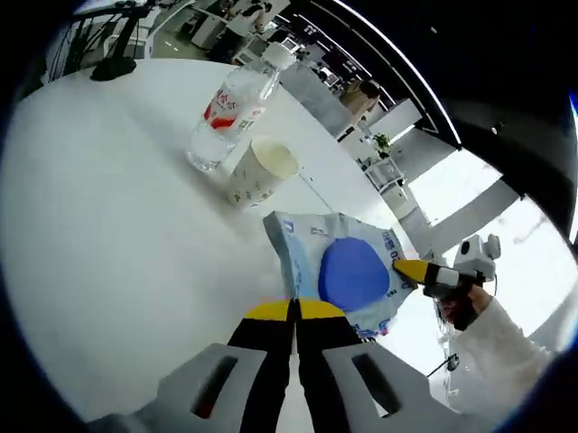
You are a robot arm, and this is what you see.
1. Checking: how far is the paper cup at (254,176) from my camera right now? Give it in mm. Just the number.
194
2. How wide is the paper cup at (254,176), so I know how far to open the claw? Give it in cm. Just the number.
5.3
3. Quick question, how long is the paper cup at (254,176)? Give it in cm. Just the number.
9.7
